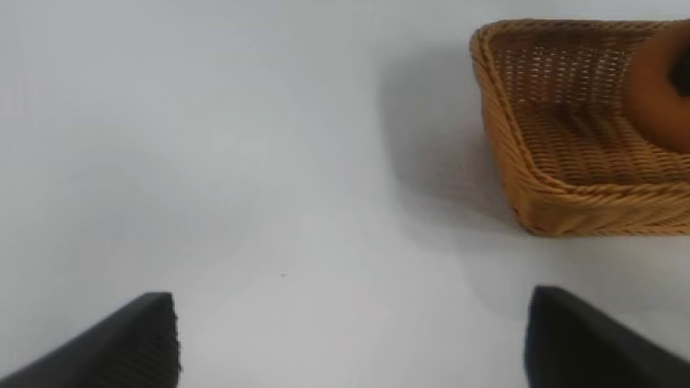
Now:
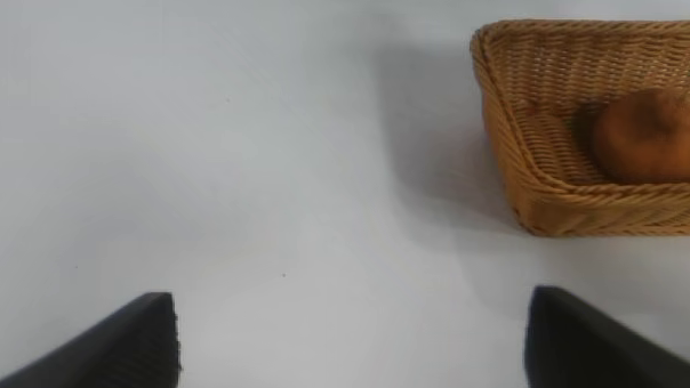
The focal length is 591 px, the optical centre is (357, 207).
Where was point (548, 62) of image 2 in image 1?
[548, 61]
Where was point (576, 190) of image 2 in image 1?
[575, 189]
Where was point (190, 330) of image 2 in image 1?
[189, 330]
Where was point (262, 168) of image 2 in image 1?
[261, 168]
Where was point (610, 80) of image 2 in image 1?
[610, 79]
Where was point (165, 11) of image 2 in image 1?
[164, 12]
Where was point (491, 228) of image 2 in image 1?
[491, 228]
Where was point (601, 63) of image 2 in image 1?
[600, 63]
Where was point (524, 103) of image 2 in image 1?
[524, 102]
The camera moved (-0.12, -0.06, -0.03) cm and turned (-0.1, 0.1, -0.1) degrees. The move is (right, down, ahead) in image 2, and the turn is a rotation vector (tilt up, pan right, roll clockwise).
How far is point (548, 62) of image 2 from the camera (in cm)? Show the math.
Match in image 1: (548, 61)
Lens distortion: small
Without the rotation = (548, 61) rotated by (0.1, -0.1, 0.1) degrees = (547, 60)
Parallax in y = 60 - 62 = -2 px, too small to triangulate
Depth by eye ~ 52.8 cm
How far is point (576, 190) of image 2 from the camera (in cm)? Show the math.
Match in image 1: (575, 189)
Lens distortion: small
Without the rotation = (575, 189) rotated by (0.1, -0.1, 0.1) degrees = (574, 188)
Parallax in x = 574 - 576 = -2 px, too small to triangulate
Depth by eye ~ 38.5 cm
